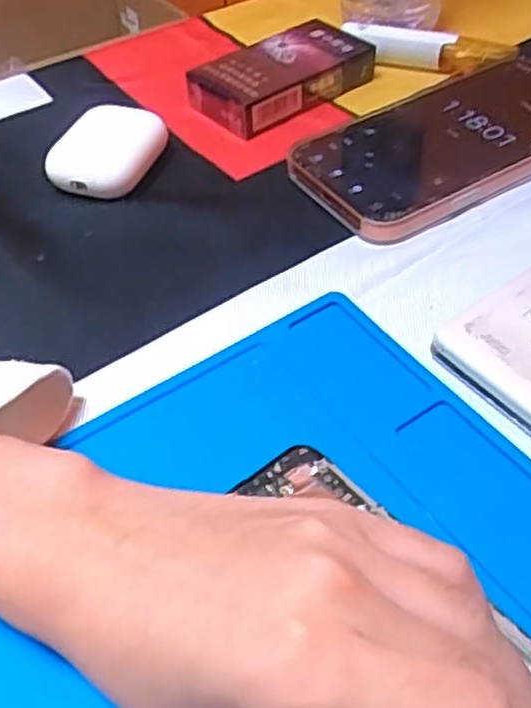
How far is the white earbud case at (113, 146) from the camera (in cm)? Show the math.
Edges: (47, 152), (162, 152)
Real size ≈ 5.7 cm
Size in pixels = 162 - 47 = 115 px
Focal length ≈ 760 px
Depth = focal length · real size / size in pixels = 760 · 5.7 / 115 = 37.7 cm
